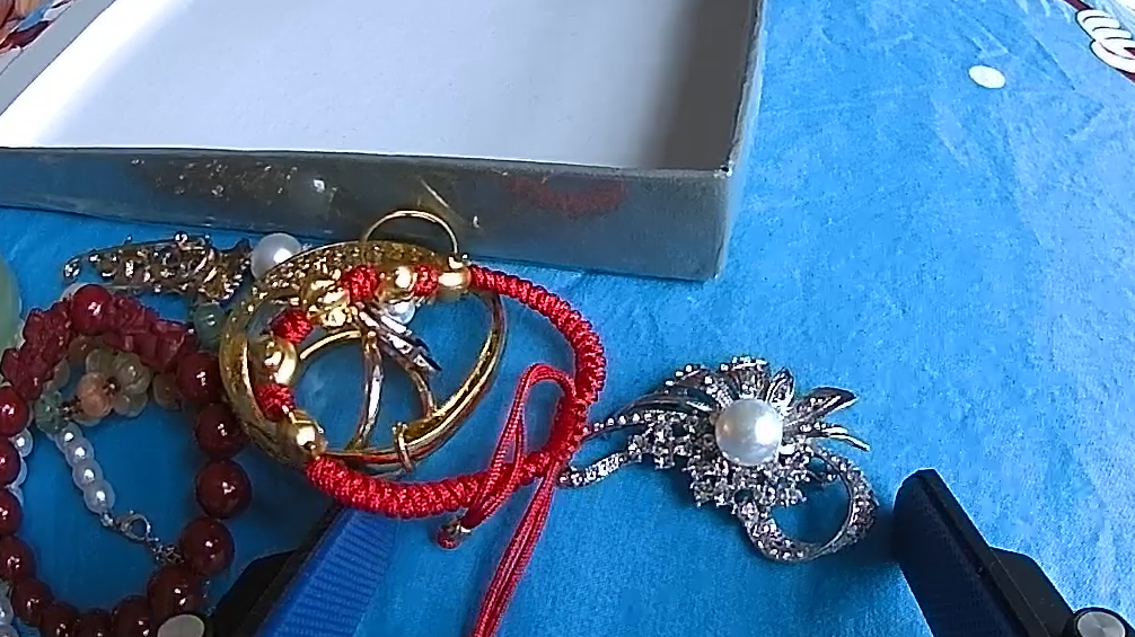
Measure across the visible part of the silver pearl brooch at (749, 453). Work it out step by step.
Real size ≈ 4.9 cm
Edges: (624, 409), (874, 497)
Size in pixels = sqrt((874 - 624)^2 + (497 - 409)^2) = 265 px
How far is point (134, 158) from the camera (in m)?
0.141
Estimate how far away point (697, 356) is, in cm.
13.9
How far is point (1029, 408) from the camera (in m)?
0.130
